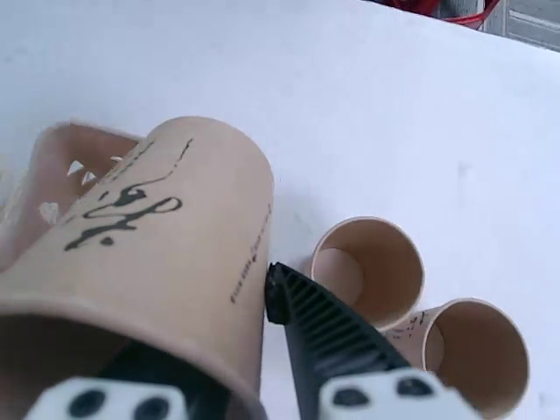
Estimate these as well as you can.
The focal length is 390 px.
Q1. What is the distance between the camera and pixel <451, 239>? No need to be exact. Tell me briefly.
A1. Close to 14 in.

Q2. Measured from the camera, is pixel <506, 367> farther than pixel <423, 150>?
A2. No.

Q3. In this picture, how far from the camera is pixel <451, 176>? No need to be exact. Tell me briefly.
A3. Around 14 in.

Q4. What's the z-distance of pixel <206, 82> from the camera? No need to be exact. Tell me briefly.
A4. It's 14 in away.

